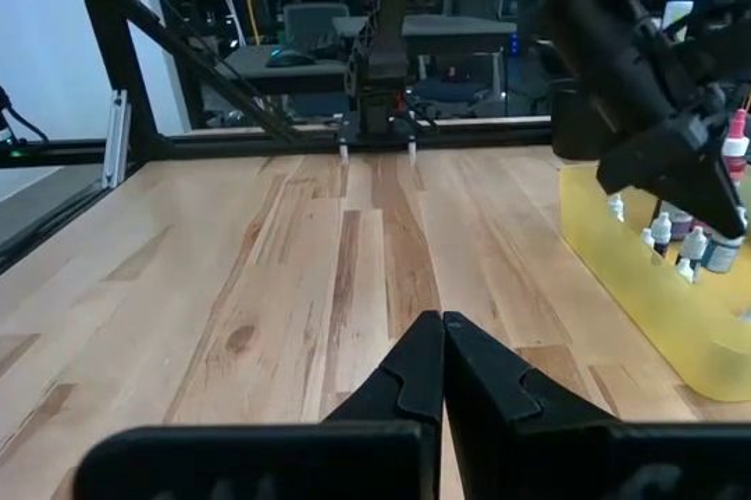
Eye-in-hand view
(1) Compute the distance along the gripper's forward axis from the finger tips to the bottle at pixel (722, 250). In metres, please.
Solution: 0.22
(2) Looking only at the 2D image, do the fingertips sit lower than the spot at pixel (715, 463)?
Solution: no
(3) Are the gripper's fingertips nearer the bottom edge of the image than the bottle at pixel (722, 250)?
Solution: yes
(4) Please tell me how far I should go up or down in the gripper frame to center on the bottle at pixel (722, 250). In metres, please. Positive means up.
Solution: -0.06
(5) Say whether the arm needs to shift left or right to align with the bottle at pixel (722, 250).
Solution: right
